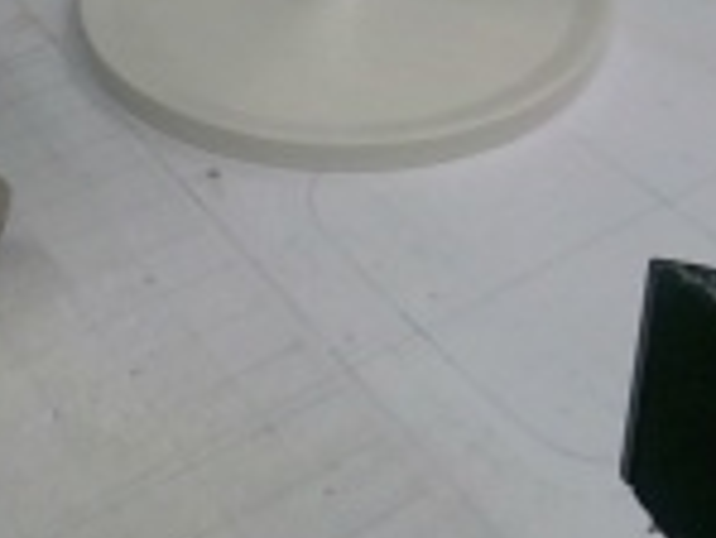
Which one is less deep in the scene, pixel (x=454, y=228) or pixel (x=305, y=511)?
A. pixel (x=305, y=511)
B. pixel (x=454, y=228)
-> A. pixel (x=305, y=511)
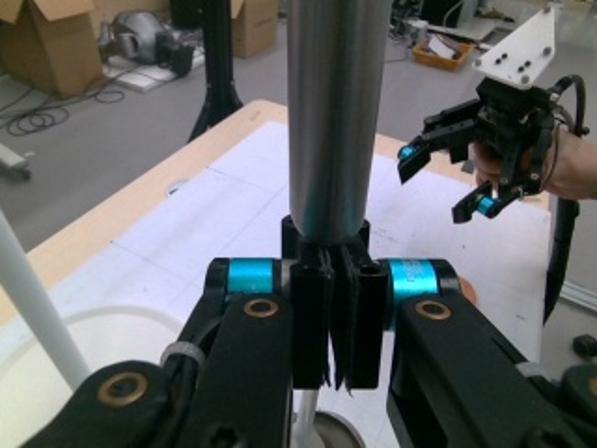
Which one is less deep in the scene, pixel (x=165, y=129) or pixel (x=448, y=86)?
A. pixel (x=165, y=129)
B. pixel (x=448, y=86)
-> A. pixel (x=165, y=129)
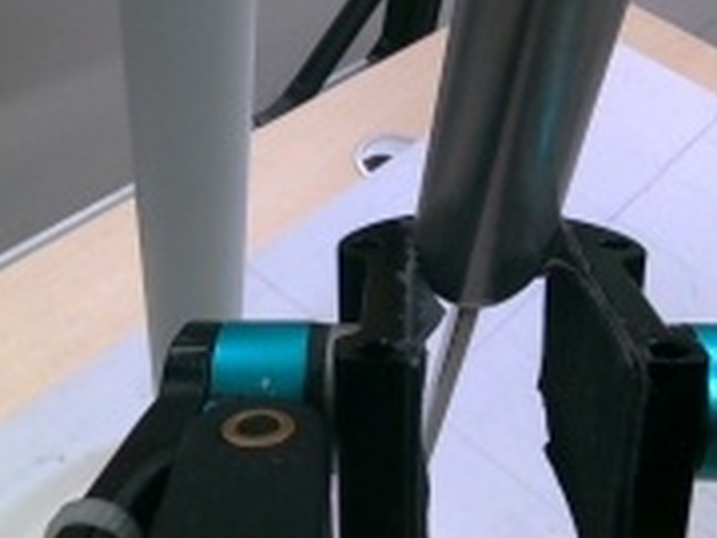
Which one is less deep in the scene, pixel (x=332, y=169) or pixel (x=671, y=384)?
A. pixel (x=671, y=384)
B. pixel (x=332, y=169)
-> A. pixel (x=671, y=384)
